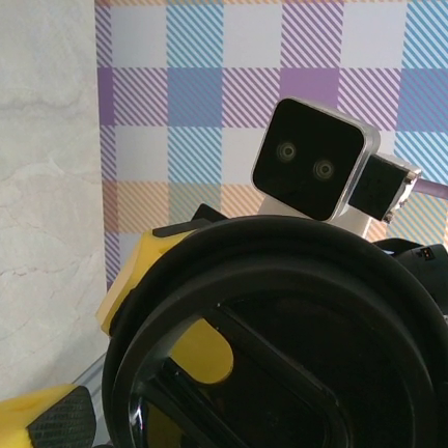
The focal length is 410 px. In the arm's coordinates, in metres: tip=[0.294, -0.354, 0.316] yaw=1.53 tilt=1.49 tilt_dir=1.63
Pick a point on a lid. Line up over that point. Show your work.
Lid: pixel (286, 373)
Where the gripper would land: (263, 404)
Offset right in the picture ≈ 0.002 m
Offset up in the picture ≈ 0.006 m
Picture right, in the arm's axes = (cos(yaw), sin(yaw)) = (cos(1.53), sin(1.53)) = (0.041, 0.999)
Picture up, in the arm's axes = (-sin(yaw), cos(yaw)) = (-0.999, 0.041)
Move = offset right × picture right + offset up × picture up = 0.002 × (0.041, 0.999) + 0.006 × (-0.999, 0.041) = (-0.006, 0.002) m
Target = tip + move = (0.294, -0.354) + (-0.006, 0.002) = (0.288, -0.352) m
Length of the move = √((-0.006)² + 0.002²) = 0.006 m
Lined up before the move (within 0.02 m)? 0.006 < 0.02, so yes
